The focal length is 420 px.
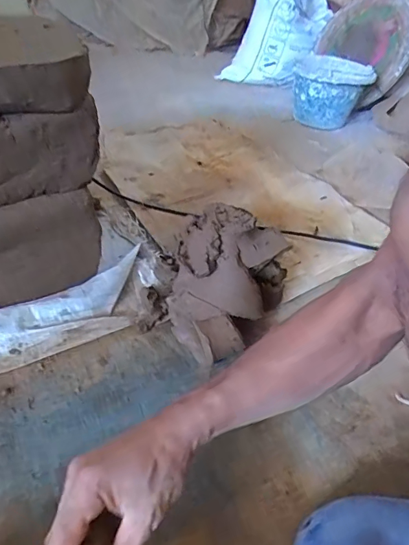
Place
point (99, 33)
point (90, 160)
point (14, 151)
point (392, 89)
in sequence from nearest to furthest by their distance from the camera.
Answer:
point (14, 151) < point (90, 160) < point (392, 89) < point (99, 33)

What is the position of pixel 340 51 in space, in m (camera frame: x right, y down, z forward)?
(0.423, -0.687, 1.319)

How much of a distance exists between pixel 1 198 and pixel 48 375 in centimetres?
23.0

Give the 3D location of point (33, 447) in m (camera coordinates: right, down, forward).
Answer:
(-0.192, 0.196, 0.476)

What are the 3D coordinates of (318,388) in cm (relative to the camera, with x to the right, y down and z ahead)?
(10.3, 10.5, 38.7)

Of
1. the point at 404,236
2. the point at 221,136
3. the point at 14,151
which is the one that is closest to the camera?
the point at 404,236

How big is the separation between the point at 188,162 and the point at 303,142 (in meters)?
0.367

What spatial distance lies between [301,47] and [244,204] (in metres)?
0.873

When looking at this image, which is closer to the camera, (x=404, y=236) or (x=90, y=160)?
(x=404, y=236)

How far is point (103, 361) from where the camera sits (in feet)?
1.877

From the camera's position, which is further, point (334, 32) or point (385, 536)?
point (334, 32)

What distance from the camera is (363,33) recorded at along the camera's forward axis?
1305 mm

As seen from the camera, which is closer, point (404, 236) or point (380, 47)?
point (404, 236)

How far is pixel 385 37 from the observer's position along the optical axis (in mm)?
1283

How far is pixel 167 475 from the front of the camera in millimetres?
330

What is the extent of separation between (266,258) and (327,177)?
20.43 inches

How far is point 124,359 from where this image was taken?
0.577 m

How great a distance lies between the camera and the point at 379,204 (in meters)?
0.899

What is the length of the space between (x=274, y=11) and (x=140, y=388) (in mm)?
1348

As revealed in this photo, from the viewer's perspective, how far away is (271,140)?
3.807 ft

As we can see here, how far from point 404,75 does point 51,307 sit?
1.212m

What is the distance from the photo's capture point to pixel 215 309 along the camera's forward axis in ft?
1.913

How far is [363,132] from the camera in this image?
128.0 cm
